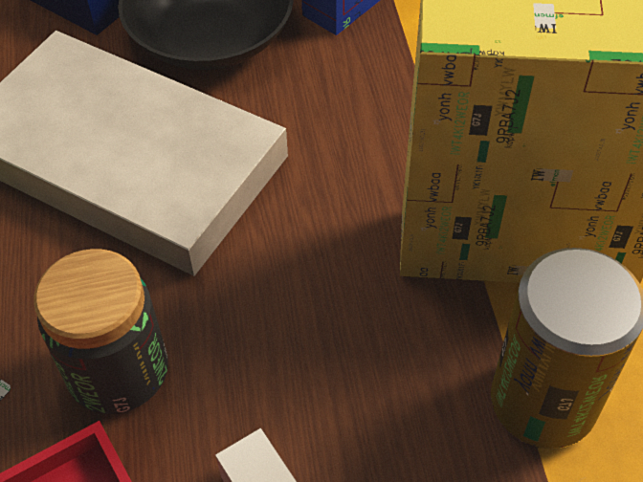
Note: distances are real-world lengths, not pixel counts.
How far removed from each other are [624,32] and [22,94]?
0.433 metres

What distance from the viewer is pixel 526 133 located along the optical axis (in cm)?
53.0

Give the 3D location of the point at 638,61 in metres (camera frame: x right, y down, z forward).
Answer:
(0.158, -0.090, 0.482)

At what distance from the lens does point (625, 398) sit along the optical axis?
599 millimetres

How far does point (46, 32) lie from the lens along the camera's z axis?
2.617 feet

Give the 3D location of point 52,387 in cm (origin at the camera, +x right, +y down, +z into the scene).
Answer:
(-16.8, 9.2, 60.9)

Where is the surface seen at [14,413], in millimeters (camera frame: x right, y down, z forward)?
(-188, 106, 599)

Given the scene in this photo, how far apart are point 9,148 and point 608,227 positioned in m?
0.408

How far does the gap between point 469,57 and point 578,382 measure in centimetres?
17.8

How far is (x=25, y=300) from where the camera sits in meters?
0.647

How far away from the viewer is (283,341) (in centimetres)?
62.5

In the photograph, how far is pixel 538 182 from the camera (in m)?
0.562

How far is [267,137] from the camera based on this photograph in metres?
0.686

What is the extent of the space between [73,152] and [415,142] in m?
0.264

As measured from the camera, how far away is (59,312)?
1.738ft

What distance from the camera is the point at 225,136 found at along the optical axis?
68.7 centimetres

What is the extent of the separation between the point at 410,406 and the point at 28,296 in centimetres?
26.3
